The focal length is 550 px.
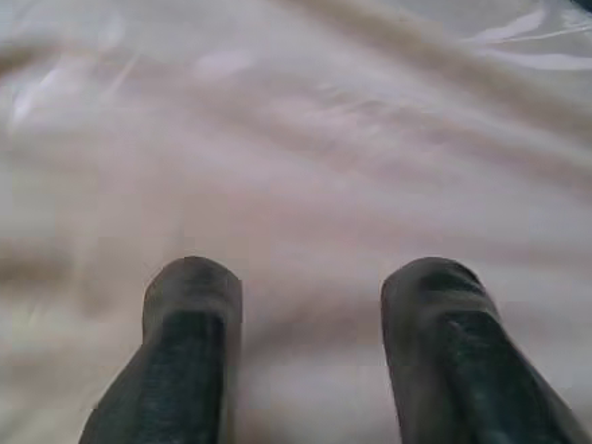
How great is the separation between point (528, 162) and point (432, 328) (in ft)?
0.87

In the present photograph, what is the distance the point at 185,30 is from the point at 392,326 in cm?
21.7

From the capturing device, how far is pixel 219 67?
0.26m

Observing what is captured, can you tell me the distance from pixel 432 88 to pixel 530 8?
0.428 ft

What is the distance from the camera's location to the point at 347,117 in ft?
0.89

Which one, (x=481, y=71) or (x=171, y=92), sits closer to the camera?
(x=171, y=92)

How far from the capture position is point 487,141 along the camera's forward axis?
1.009ft

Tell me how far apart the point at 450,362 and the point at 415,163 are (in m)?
0.21

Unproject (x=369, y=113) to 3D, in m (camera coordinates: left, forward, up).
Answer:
(-0.036, 0.279, 0.054)

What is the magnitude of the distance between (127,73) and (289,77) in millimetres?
78

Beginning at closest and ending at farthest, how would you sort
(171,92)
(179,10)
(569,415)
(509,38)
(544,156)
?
1. (569,415)
2. (171,92)
3. (179,10)
4. (544,156)
5. (509,38)

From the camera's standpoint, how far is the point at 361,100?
0.28 meters

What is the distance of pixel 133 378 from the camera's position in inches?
2.39

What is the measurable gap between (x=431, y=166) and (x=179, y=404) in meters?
0.24

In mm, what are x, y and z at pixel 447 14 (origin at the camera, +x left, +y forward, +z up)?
(-95, 356, 132)

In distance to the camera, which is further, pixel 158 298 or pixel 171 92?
pixel 171 92

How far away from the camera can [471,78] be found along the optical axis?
0.33m

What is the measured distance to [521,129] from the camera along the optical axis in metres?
0.33

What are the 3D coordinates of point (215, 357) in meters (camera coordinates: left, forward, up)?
(0.010, 0.066, -0.017)

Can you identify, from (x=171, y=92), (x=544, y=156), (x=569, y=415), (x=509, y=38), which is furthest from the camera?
(x=509, y=38)

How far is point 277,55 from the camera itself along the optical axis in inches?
10.90

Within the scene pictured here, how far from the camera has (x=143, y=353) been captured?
0.213ft

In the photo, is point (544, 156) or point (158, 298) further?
point (544, 156)
